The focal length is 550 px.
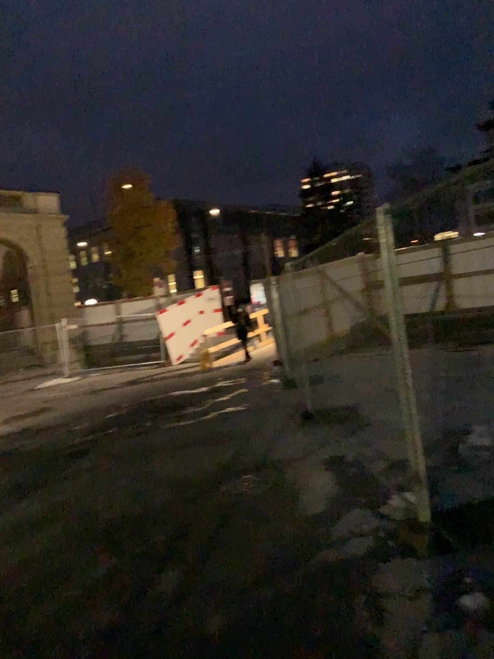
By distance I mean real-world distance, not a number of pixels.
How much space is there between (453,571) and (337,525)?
0.91 metres

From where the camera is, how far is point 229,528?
387 cm

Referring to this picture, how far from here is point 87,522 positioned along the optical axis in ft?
14.2

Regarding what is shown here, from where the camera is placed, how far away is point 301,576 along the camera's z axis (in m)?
3.00

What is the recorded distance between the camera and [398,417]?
137 inches

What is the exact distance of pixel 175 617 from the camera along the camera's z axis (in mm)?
2793

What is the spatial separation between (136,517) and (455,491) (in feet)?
8.31

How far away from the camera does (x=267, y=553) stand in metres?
3.38

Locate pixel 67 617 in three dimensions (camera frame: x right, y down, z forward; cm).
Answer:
(-97, 159, 295)

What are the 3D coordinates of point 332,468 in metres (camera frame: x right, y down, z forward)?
(0.74, 1.26, 4.73)

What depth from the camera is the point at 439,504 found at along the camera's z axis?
3.10m

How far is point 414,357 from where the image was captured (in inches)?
123

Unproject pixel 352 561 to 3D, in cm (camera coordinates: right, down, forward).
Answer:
(61, 136, 311)

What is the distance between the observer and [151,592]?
10.1 feet
